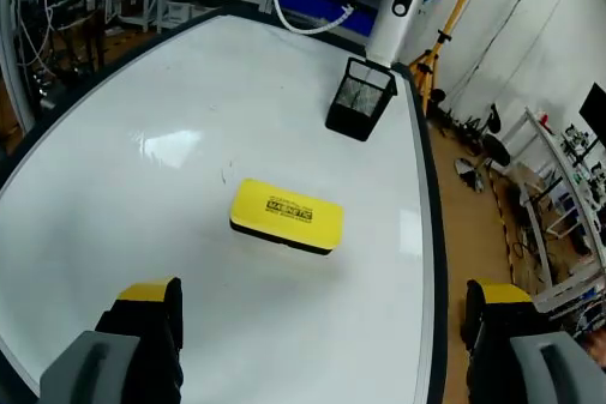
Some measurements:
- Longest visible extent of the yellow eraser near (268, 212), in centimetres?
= 10.9
